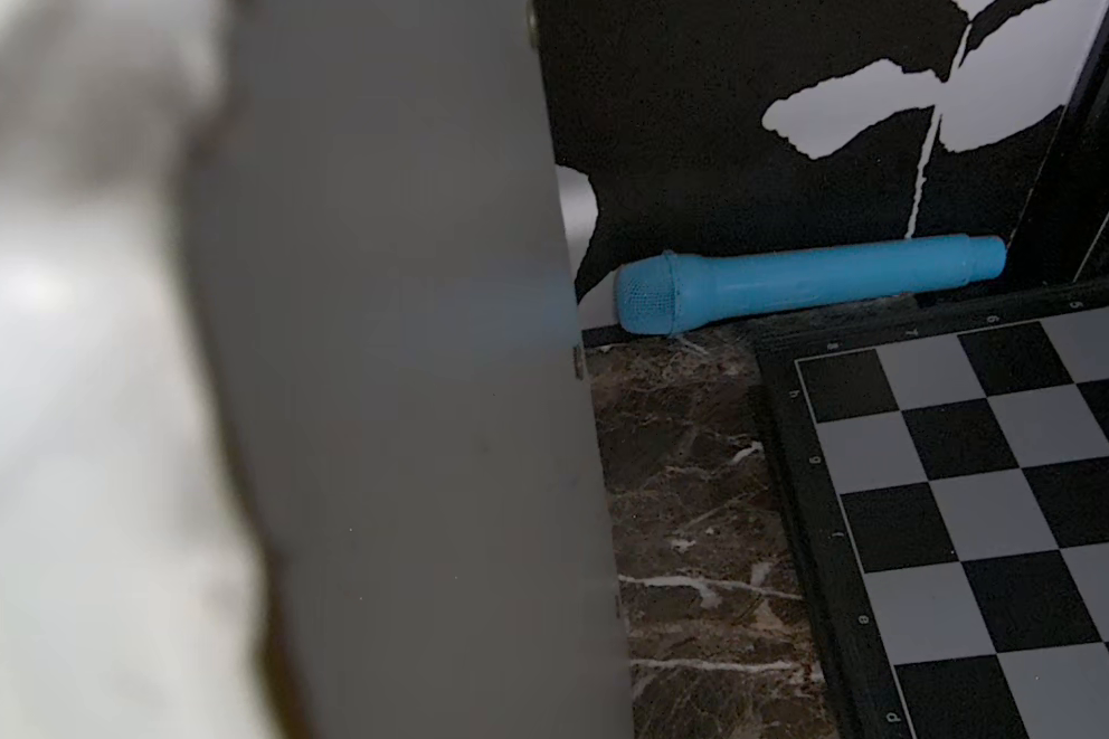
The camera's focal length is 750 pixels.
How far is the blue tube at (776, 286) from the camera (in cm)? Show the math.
True size ≈ 23.5 cm
Endpoints: (616, 296), (998, 273)
Size in pixels = √((998 − 616)² + (296 − 273)²) = 383 px
Distance from the camera = focal length × true size ÷ size in pixels = 750 × 23.5 ÷ 383 = 46.0 cm
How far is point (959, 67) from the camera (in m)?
0.388
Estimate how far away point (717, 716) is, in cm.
35.8
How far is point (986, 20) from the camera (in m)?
0.369
